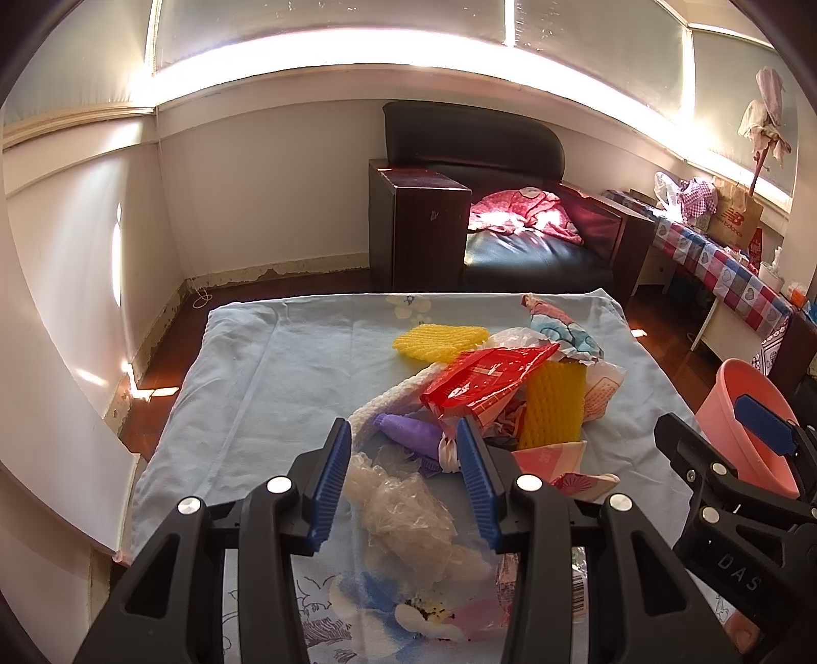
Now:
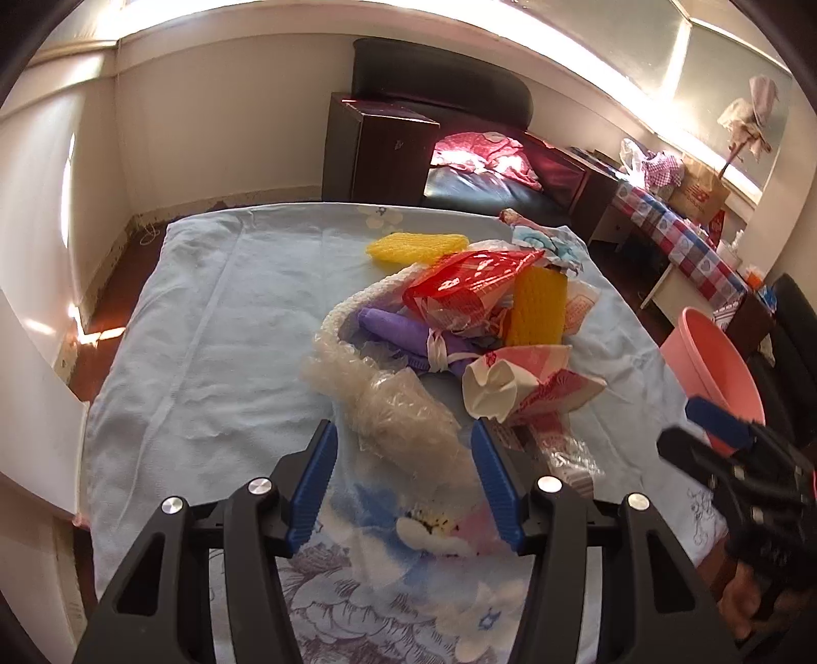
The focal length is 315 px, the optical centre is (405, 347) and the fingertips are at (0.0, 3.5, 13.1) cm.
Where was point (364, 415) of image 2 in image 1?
[369, 518]
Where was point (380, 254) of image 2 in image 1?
[404, 350]
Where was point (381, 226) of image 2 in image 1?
[409, 316]
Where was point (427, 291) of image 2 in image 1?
[439, 398]
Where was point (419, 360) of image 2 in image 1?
[432, 463]
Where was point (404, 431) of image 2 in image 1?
[401, 536]
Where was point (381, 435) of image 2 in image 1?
[385, 536]
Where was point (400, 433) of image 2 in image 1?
[398, 537]
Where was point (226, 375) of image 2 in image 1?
[258, 467]
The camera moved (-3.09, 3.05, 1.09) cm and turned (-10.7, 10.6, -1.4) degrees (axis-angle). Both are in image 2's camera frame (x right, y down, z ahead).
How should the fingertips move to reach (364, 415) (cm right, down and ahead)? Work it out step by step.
Match in image 1: (369, 518)
Lens distortion: noticeable, but triangulation still works here
Corrected for the turn = (369, 518) rotated by (10.7, -10.6, 1.4) degrees = (310, 451)
Shift in x = 310 - 364 = -54 px
Pixels from centre = 310 - 405 = -95 px
Depth = (focal length · move right - pixels from centre · move ahead) / shift = (315 · (-3.09) - (-95) · 1.09) / (-54) = (-973.35 - (-103.55)) / (-54) = -869.8 / (-54) = 16.1 cm
Right of the camera = (x - centre x) · depth / focal length = (364 - 405) · 16.1 / 315 = -2.1 cm
Down from the camera = (y - centre y) · depth / focal length = (415 - 347) · 16.1 / 315 = 3.5 cm
Offset = (right, down, depth) - fingertips = (-2.1, 3.5, 16.1) - (0.0, 3.5, 13.1) = (-2.1, 0.0, 3.0) cm
Would the fingertips close on that exact spot? no
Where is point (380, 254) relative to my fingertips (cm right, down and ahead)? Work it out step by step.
Match in image 1: (404, 350)
Lens distortion: small
Corrected for the turn = (404, 350) rotated by (10.7, -10.6, 1.4) degrees = (345, 289)
Shift in x = 345 - 380 = -35 px
Pixels from centre = 345 - 405 = -60 px
Depth = (focal length · move right - pixels from centre · move ahead) / shift = (315 · (-3.09) - (-60) · 1.09) / (-35) = (-973.35 - (-65.4)) / (-35) = -907.95 / (-35) = 25.9 cm
Right of the camera ≈ -2.2 cm
Down from the camera ≈ -8.0 cm
Offset = (right, down, depth) - fingertips = (-2.2, -8.0, 25.9) - (0.0, 3.5, 13.1) = (-2.2, -11.5, 12.8) cm
Would the fingertips close on that exact spot? no
